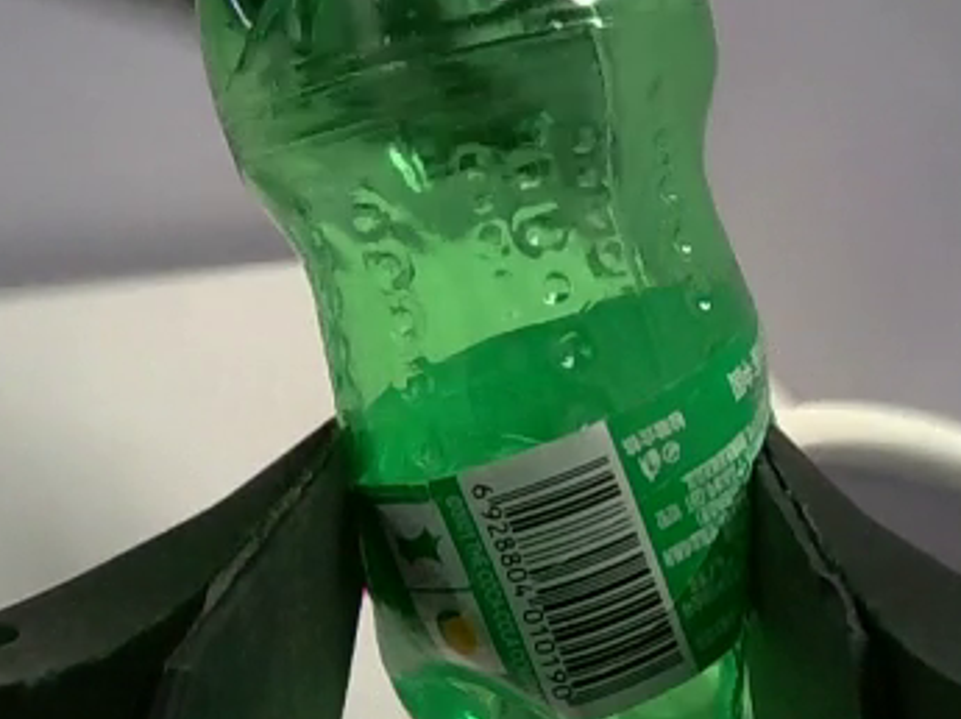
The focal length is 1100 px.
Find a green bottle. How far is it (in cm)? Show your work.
Location: (522, 450)
Endpoints: (346, 445), (765, 379)
Span in pixels = √((765 - 346)² + (445 - 379)²) = 424 px
Physical span ≈ 5.0 cm
Distance = focal length · physical span / span in pixels = 1100 · 5.0 / 424 = 13.0 cm
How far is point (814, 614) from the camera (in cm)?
9.5
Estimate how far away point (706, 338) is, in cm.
12.4
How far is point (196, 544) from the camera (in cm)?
9.8
